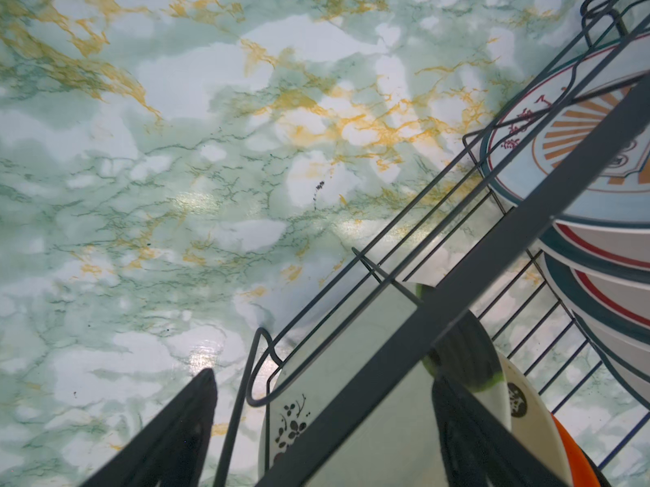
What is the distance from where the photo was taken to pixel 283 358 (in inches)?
9.52

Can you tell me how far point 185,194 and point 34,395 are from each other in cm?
18.3

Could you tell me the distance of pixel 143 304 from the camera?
0.692 feet

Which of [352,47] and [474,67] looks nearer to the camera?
[352,47]

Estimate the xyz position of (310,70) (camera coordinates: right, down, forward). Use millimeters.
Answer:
(-11, -126, 205)

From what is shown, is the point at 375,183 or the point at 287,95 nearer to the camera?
the point at 287,95

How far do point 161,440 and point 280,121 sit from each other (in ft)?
0.64

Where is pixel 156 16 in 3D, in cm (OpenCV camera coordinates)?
(-11.7, -14.8, 17.9)

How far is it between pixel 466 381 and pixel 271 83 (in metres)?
0.22

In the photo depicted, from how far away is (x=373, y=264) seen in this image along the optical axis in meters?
0.24

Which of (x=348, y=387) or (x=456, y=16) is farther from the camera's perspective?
(x=456, y=16)

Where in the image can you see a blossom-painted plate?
[295, 426]

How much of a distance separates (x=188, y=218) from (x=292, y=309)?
10.9 centimetres

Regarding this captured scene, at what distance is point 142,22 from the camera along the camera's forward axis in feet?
0.58

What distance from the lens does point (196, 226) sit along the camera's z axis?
20.8cm

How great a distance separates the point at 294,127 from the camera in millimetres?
210

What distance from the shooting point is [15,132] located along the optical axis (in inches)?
6.87

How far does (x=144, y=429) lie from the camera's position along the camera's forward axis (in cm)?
6.8
